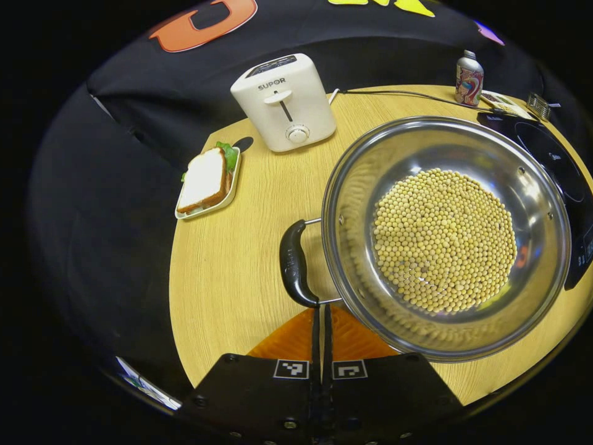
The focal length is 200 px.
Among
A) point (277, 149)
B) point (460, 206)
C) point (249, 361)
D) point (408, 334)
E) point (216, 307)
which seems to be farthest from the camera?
point (277, 149)

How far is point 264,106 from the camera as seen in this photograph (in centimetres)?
23.0

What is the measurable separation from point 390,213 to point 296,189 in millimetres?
136

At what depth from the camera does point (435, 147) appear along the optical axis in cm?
17.5

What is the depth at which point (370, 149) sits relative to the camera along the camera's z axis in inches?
6.64

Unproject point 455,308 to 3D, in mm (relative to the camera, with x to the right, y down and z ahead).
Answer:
(148, 96, 126)

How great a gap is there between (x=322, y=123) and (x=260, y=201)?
0.169 meters

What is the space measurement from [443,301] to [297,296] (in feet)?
0.461

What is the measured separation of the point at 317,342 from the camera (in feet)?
0.285

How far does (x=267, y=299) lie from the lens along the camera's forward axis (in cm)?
21.6

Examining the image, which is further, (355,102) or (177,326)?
(355,102)

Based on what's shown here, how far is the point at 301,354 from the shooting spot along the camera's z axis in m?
0.076

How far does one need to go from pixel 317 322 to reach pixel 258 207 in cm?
21.2

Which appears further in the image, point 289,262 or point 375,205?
point 375,205

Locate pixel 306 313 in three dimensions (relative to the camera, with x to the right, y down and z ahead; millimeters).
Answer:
(5, 72, 126)

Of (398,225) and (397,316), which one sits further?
(398,225)

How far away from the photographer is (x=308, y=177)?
0.280 meters

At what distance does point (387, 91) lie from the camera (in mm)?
339

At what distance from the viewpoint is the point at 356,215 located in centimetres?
18.6

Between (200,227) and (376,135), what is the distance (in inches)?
12.06

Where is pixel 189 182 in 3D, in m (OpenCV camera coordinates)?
(-0.206, -0.086, 0.330)

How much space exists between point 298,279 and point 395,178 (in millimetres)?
169

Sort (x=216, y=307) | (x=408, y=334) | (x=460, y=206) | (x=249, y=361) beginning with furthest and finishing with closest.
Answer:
(x=216, y=307) > (x=460, y=206) > (x=408, y=334) > (x=249, y=361)
